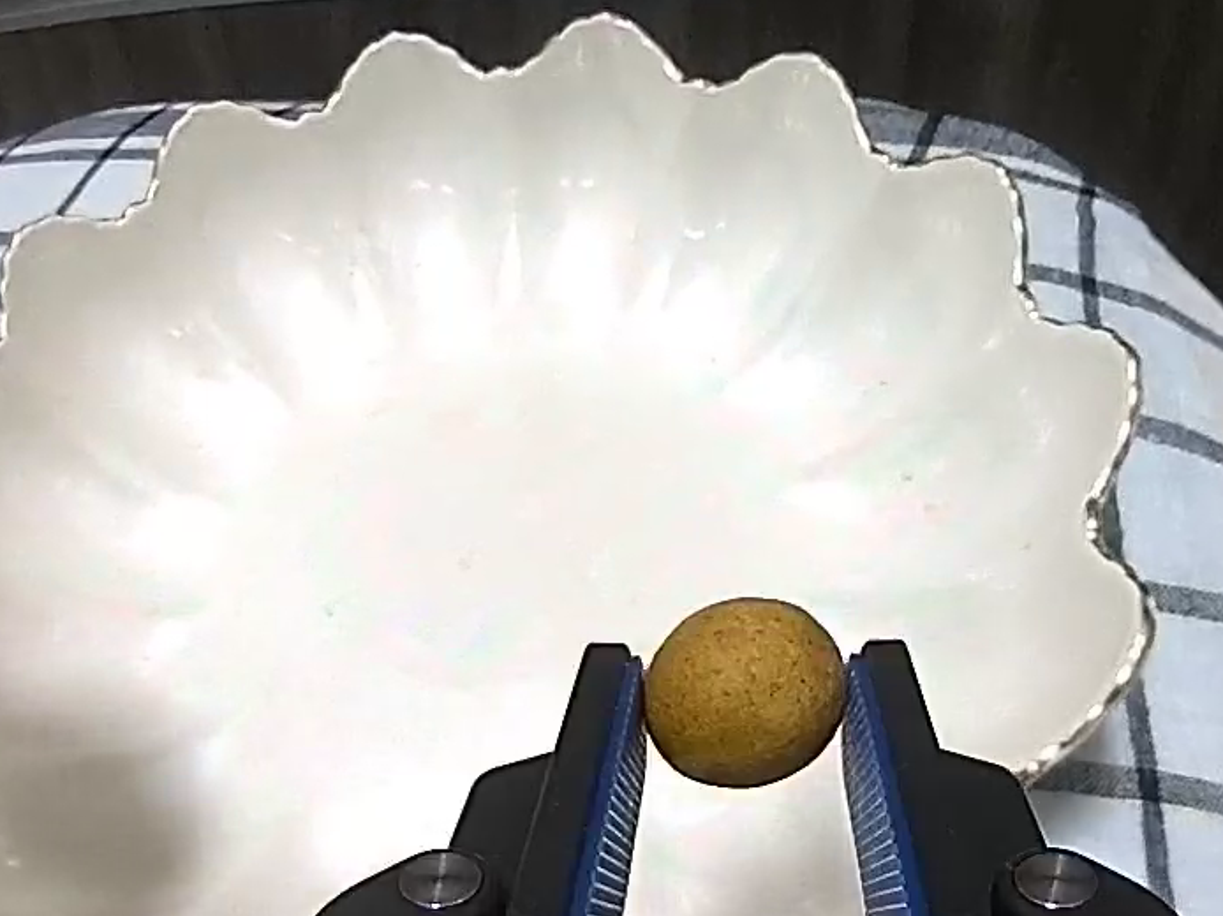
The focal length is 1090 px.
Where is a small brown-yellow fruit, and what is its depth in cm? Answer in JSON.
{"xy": [742, 693], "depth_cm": 11.0}
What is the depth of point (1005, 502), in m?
0.228
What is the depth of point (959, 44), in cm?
65.7
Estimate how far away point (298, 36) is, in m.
0.653
